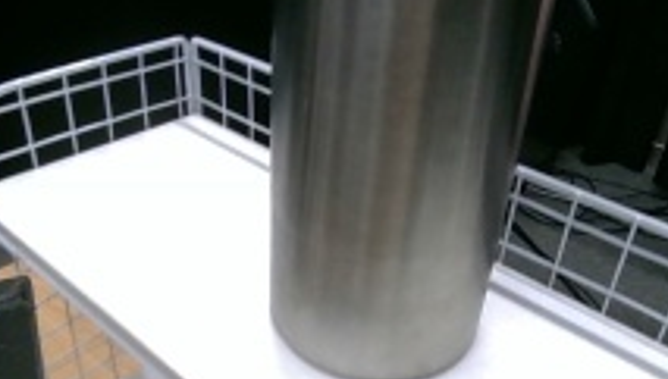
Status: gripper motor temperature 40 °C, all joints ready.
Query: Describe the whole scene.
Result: A silvery metal cylinder stands on a bright white surface bordered by a low, pale wire grid. The background is mostly dark, with cables lying on the floor at the right. A patch of orange-brown shows through wire mesh at the lower left.
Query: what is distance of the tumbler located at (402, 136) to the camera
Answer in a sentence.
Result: From where the picture was taken, the tumbler located at (402, 136) is about 205 mm away.
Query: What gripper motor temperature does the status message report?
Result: The gripper motor temperature is 40 °C.
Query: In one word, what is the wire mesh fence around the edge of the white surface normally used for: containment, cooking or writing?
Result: Containment
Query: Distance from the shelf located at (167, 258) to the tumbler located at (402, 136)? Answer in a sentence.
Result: The tumbler located at (402, 136) and the shelf located at (167, 258) sit about 148 mm from each other.
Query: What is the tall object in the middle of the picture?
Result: A shiny metal cylinder
